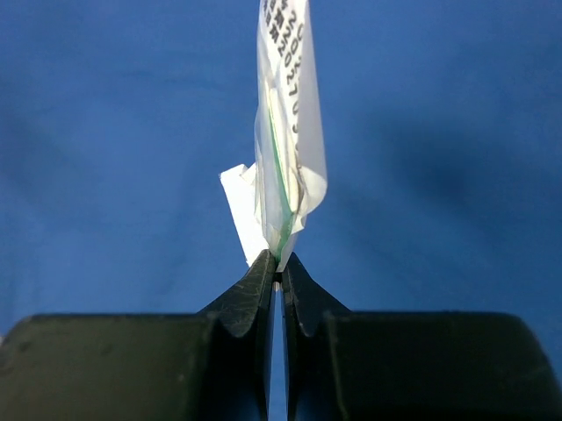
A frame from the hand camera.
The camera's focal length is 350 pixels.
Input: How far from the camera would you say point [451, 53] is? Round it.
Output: 22 cm
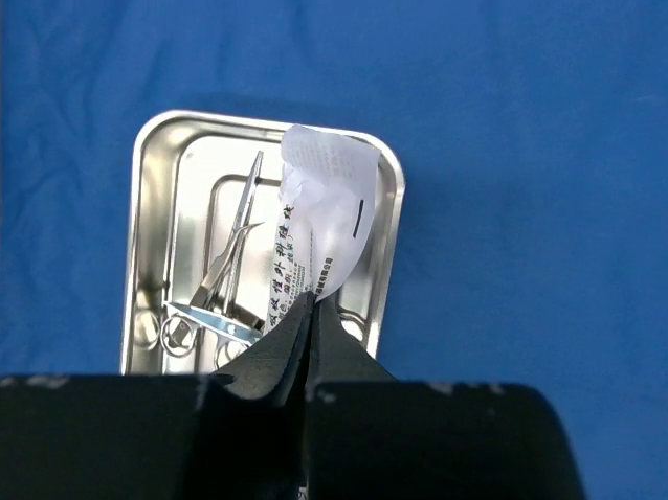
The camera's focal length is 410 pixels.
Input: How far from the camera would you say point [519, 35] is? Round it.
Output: 25 cm
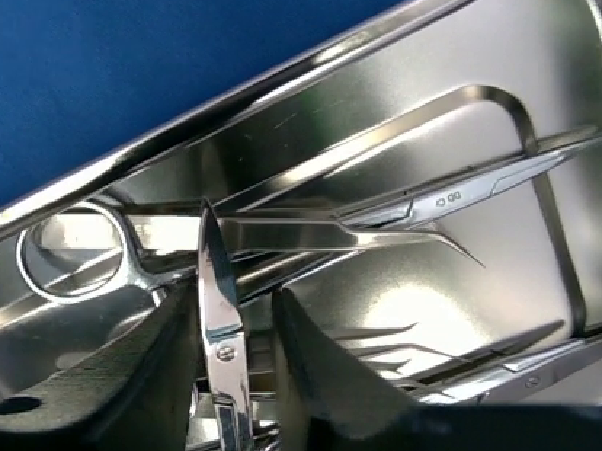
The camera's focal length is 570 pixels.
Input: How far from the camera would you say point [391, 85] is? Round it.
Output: 15 cm
